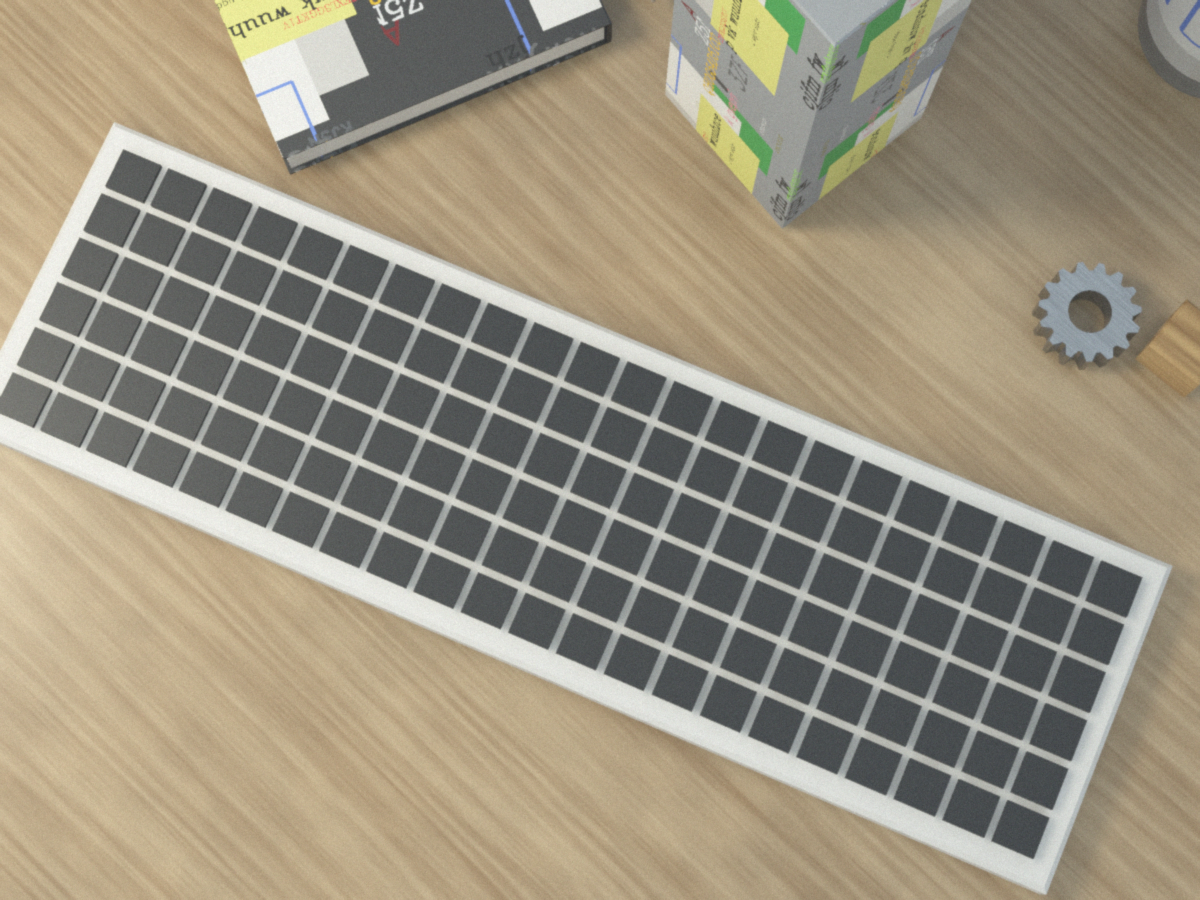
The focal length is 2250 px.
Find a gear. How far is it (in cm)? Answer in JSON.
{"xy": [1097, 294], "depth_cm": 85.6}
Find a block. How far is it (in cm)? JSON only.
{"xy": [1176, 350], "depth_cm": 83.9}
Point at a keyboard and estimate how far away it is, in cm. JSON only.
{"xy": [579, 505], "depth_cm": 83.3}
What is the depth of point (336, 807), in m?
0.827
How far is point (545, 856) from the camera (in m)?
0.824
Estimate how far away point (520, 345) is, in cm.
84.7
